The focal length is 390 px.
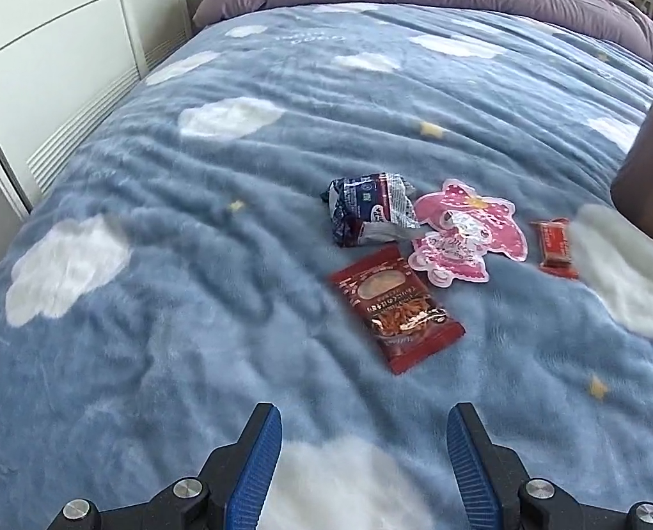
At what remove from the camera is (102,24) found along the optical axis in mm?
914

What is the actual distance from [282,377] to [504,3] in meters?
1.23

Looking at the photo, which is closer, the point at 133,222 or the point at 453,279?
the point at 453,279

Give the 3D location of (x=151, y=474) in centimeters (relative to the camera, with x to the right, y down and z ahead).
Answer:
(-11.2, 12.5, 20.1)

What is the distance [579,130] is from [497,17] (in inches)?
28.09

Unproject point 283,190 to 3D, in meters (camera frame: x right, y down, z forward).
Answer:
(-0.040, -0.068, 0.353)

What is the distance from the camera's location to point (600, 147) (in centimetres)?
39.4

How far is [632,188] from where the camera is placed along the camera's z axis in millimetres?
307

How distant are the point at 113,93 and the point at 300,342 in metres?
1.22

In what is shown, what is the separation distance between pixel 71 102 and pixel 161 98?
1.812ft

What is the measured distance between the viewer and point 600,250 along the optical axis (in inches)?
11.00

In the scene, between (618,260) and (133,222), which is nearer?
(618,260)

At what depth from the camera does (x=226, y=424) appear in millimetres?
218

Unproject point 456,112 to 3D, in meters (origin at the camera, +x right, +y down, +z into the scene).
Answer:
(0.151, -0.187, 0.430)

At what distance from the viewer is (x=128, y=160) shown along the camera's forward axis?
444 mm

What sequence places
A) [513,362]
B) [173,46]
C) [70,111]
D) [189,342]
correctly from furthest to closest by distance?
[173,46] → [70,111] → [189,342] → [513,362]

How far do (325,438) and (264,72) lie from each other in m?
0.57

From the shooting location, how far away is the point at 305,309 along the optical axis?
0.27 meters

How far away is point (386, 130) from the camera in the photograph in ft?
1.35

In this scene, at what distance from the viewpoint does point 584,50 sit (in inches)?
28.93

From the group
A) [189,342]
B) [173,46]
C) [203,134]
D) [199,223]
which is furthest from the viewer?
[173,46]

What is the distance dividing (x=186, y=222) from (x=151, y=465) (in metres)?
0.22

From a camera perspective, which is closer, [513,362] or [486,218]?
[513,362]
